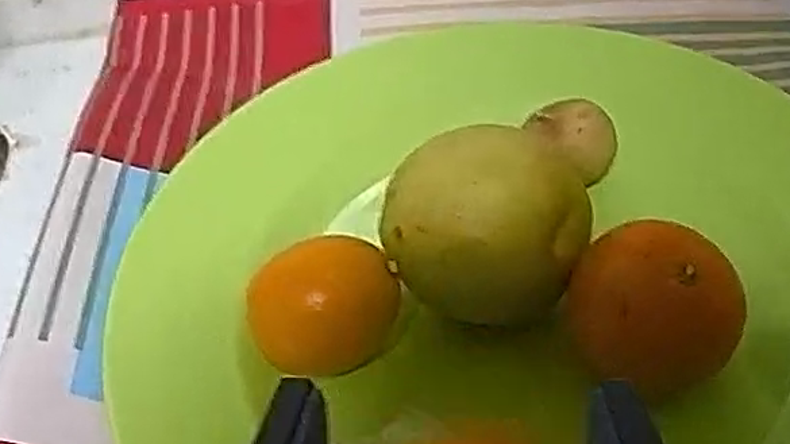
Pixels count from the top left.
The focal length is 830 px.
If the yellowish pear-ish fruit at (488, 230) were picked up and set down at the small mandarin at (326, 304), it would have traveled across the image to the left.
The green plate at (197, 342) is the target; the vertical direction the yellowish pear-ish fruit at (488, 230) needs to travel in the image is down.
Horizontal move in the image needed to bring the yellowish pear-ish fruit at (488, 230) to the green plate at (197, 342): left.
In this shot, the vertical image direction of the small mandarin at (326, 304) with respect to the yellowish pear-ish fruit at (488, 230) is down.
